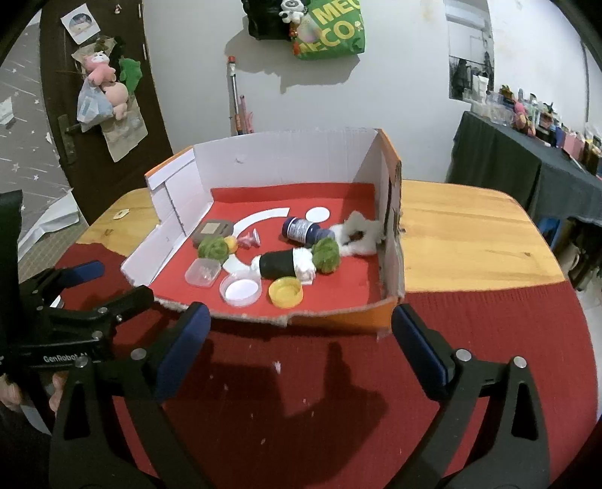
Tell me the x, y and z of the green fuzzy ball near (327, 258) as seen from the camera, in millimeters, with x right, y down, z forward.
(25, 17, 214)
Estimate where the bottle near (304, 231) is relative to the camera in 3D, returning x, y, z in millimeters with axes x right, y down, z forward.
(5, -9, 251)
